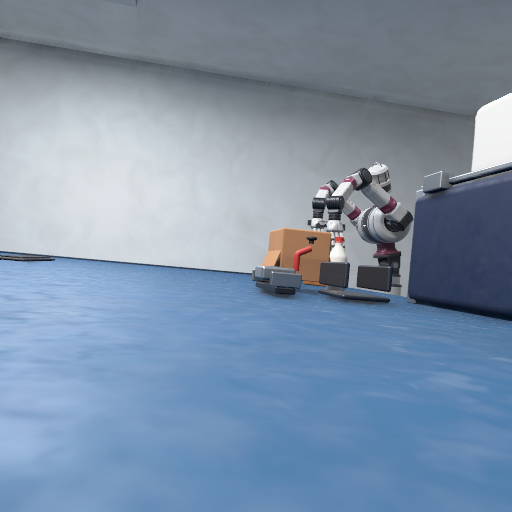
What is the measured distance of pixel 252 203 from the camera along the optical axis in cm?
557.7

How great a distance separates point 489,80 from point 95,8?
162.19 inches

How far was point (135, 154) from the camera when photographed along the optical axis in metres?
5.329

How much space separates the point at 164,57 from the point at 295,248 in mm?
4515

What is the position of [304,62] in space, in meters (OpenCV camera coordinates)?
(0.526, -2.098, 4.999)

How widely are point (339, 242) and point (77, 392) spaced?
1.488 m

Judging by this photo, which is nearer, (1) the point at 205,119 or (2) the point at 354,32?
(2) the point at 354,32

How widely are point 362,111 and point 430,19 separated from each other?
6.228ft

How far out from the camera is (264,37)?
4534 mm

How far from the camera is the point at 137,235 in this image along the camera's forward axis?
5.329m

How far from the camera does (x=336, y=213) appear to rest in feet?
7.263

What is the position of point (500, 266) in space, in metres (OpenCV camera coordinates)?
(0.531, 0.023, 1.002)

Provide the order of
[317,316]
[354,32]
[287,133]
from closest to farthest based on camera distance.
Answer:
1. [317,316]
2. [354,32]
3. [287,133]

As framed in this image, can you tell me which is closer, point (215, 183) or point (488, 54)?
point (488, 54)

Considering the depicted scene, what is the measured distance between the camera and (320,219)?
264.4cm

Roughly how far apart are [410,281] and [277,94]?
4.742 meters

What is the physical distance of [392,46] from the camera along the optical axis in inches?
176.32

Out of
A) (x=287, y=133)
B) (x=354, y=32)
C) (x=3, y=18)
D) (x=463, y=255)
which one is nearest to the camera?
(x=463, y=255)

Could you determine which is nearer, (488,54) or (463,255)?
(463,255)

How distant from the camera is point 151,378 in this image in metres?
0.262

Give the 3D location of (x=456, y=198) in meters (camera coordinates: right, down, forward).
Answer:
(0.514, -0.147, 1.182)

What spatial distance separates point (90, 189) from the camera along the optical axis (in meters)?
5.237

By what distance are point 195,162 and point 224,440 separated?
5.449 m
